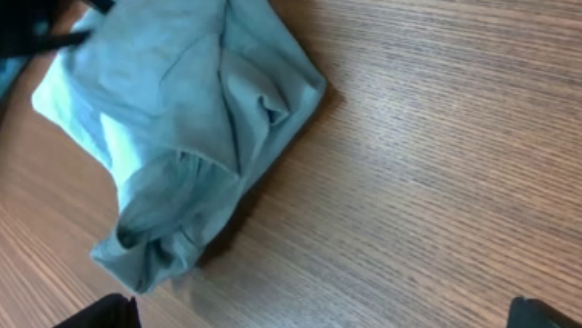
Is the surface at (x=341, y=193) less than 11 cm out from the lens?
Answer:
no
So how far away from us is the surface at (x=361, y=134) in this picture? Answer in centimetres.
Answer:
The camera is 25.9 cm from the surface at (x=361, y=134).
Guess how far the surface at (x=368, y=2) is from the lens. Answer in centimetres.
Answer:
It's 26.1 cm away.
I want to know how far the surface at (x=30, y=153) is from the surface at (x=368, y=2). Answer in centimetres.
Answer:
Around 37.5 cm, point to point.
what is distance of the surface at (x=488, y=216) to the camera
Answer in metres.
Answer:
It's roughly 0.216 m from the lens.
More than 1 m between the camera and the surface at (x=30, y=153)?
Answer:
no
